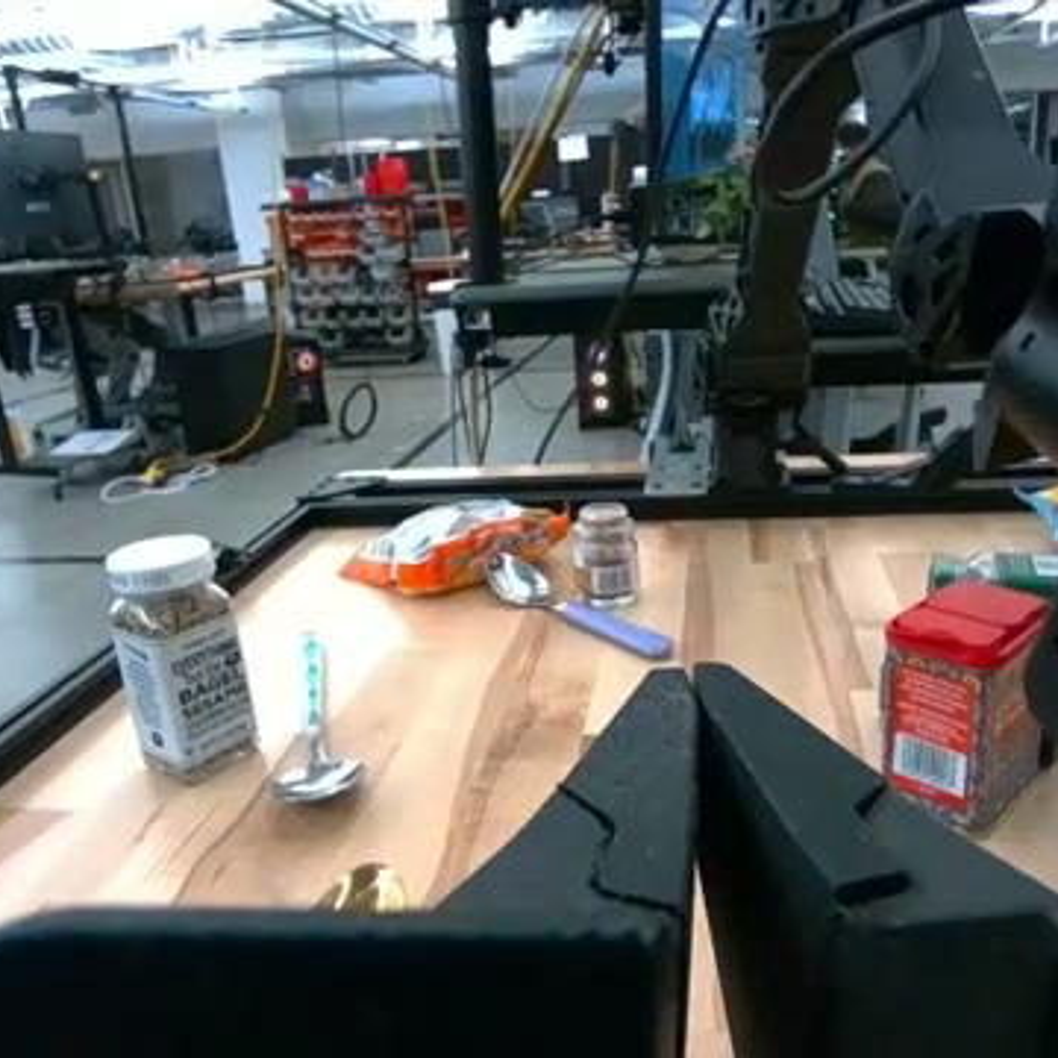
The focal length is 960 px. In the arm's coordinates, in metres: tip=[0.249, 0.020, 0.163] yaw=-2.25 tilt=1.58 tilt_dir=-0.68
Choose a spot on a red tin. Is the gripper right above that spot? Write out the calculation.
Red tin: at (959, 692)
Spot straight below the gripper: below the image
Offset right in the image ≈ 0.114 m
Offset up in the image ≈ 0.220 m
Image right, in the arm's axes = (cos(yaw), sin(yaw)) = (cos(-2.25), sin(-2.25)) = (-0.628, -0.778)
Image up, in the arm's axes = (-sin(yaw), cos(yaw)) = (0.778, -0.628)
Move = offset right × image right + offset up × image up = 0.114 × (-0.628, -0.778) + 0.220 × (0.778, -0.628) = (0.100, -0.227) m
New position = tip + move = (0.249, 0.020) + (0.100, -0.227) = (0.349, -0.207) m
Length of the move = √(0.100² + (-0.227)²) = 0.248 m
Lined up (within 0.02 m)? 0.248 ≥ 0.02, so no
